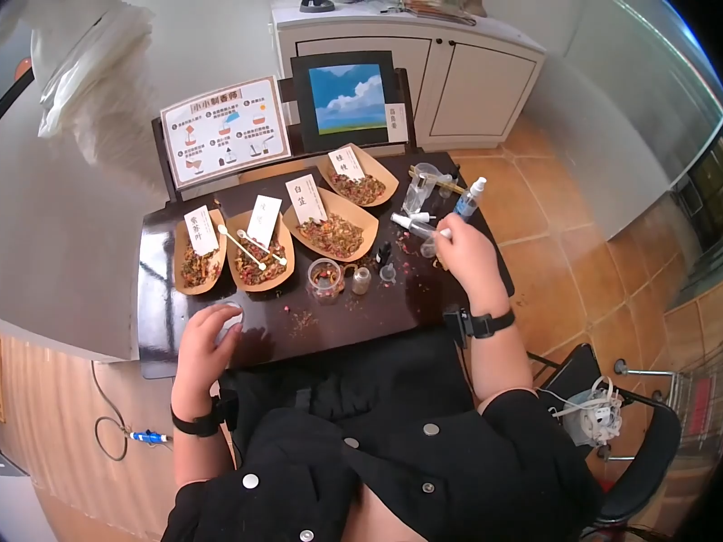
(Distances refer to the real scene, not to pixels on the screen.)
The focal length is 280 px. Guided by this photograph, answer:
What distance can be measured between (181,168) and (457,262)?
0.647 metres

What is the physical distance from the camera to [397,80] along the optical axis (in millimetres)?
574

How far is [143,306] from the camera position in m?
1.639

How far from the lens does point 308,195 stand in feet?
1.759

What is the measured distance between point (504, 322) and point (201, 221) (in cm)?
58.9

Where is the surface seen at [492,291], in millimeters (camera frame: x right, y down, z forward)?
(190, 29, 369)

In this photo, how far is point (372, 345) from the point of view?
1.738 feet

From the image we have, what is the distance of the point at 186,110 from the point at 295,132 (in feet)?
0.935

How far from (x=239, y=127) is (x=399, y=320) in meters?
0.557

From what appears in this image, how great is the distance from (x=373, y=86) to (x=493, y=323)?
582mm

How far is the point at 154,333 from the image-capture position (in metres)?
1.626

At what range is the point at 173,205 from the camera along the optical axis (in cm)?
58.1

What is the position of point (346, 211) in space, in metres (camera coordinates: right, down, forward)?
(-0.029, -0.118, 0.545)

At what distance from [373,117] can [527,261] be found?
1203 millimetres

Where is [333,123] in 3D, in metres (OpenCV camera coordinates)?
(-0.059, -0.351, 0.591)

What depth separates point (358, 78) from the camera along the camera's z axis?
0.553 m

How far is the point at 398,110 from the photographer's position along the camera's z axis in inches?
24.09

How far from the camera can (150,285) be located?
67.04 inches
